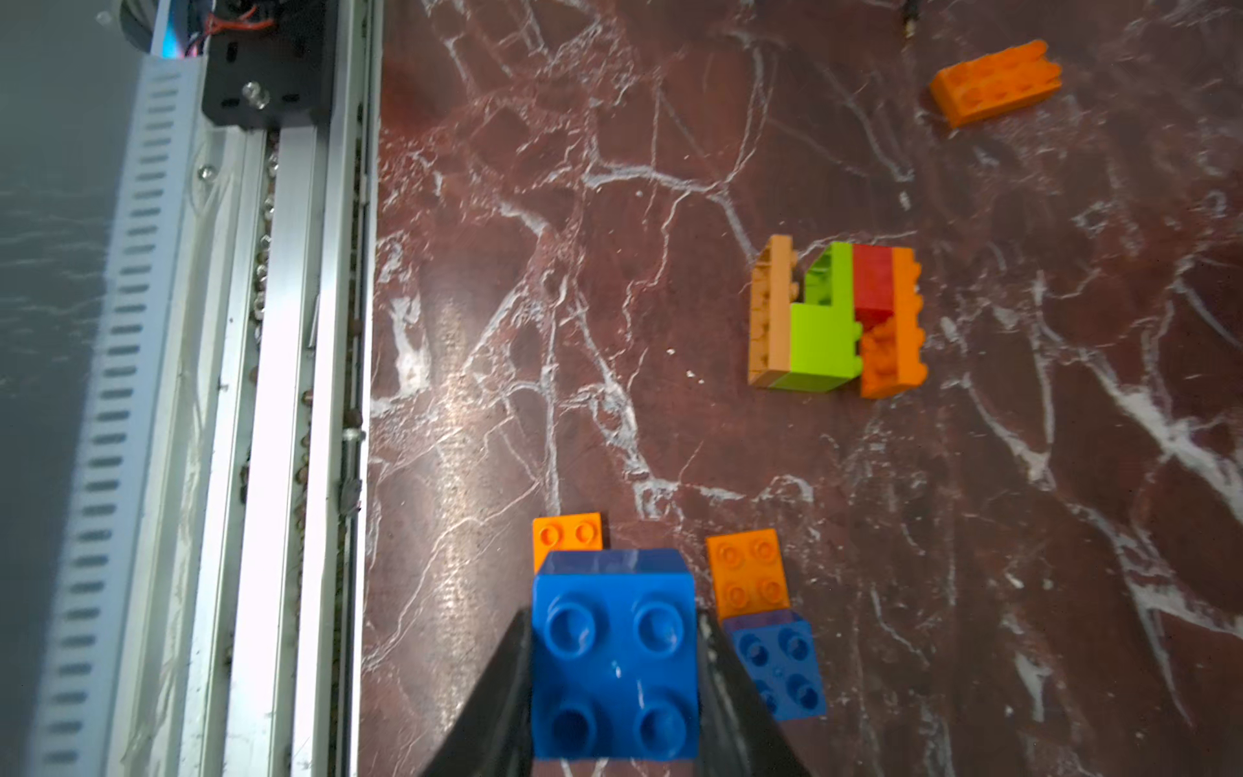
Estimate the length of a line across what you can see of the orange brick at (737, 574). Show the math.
Physical span ≈ 3.3 cm
Edge pixels: (713, 579), (783, 566)
Apparent span = √((783 - 713)² + (579 - 566)²) = 71 px
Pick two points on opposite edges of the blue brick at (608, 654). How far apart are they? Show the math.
Physical span ≈ 3.0 cm
Edge pixels: (533, 654), (695, 654)
Apparent span = 695 - 533 = 162 px
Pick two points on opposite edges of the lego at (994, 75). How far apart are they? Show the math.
Physical span ≈ 3.3 cm
Edge pixels: (988, 55), (1006, 111)
Apparent span = √((1006 - 988)² + (111 - 55)²) = 59 px
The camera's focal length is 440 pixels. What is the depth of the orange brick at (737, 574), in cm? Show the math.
Distance = focal length · physical span / apparent span = 440 · 3.3 / 71 = 20.5 cm
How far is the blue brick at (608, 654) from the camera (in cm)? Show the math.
Distance = focal length · physical span / apparent span = 440 · 3.0 / 162 = 8.1 cm
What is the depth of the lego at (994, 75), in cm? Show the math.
Distance = focal length · physical span / apparent span = 440 · 3.3 / 59 = 24.6 cm
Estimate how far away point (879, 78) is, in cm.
27.0
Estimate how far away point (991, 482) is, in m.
0.216
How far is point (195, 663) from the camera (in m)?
0.202
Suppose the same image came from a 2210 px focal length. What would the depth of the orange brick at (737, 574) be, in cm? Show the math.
Distance = focal length · physical span / apparent span = 2210 · 3.3 / 71 = 102.7 cm
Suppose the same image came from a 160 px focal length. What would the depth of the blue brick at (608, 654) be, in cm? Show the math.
Distance = focal length · physical span / apparent span = 160 · 3.0 / 162 = 3.0 cm
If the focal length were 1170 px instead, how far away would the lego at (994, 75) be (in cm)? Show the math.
Distance = focal length · physical span / apparent span = 1170 · 3.3 / 59 = 65.4 cm
